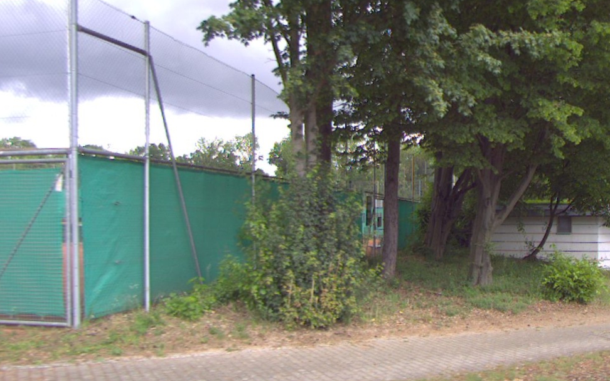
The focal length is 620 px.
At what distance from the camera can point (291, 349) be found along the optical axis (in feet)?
23.4

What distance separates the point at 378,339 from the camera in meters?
7.69

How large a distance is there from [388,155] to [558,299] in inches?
171

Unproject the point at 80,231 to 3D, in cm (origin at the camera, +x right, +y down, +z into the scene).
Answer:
(-272, 51, 810)

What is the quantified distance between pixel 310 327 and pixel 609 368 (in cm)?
370

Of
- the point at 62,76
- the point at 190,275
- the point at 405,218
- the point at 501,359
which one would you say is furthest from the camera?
the point at 405,218

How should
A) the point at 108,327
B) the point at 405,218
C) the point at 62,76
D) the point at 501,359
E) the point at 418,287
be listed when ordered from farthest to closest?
the point at 405,218
the point at 418,287
the point at 62,76
the point at 108,327
the point at 501,359

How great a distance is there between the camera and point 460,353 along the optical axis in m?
7.01

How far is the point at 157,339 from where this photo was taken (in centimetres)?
720

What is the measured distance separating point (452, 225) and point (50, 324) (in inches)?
669

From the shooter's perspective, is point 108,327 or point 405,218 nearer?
point 108,327

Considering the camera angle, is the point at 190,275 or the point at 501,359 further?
the point at 190,275

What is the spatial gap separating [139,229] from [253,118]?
418 centimetres

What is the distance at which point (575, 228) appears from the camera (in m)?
25.5

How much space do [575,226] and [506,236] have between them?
9.84ft

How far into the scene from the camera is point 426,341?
303 inches

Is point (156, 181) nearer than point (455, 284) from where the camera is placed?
Yes

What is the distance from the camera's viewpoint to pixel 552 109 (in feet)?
27.9

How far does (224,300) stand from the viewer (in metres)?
8.71

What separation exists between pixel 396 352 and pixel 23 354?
3.89 m

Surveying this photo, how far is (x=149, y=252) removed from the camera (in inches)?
377

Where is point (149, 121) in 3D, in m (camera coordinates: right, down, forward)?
(-2.20, -0.93, 9.45)

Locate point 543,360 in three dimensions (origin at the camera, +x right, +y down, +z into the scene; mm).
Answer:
(2653, 1817, 6485)
